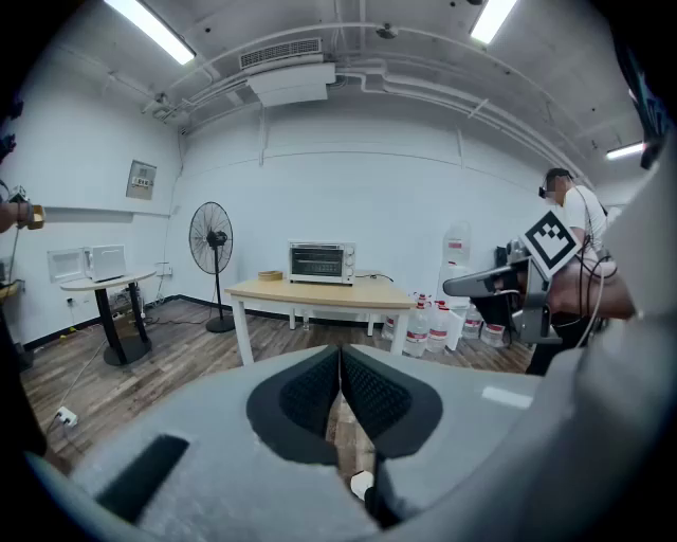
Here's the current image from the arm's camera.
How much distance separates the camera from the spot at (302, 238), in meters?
It's 1.844 m away.
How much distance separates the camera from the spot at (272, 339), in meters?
It's 1.544 m away.
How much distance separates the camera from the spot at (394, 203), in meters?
It's 1.704 m away.
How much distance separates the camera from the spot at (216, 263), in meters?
It's 1.555 m away.
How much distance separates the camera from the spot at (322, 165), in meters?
It's 1.718 m away.
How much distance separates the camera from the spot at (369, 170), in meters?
It's 1.682 m away.
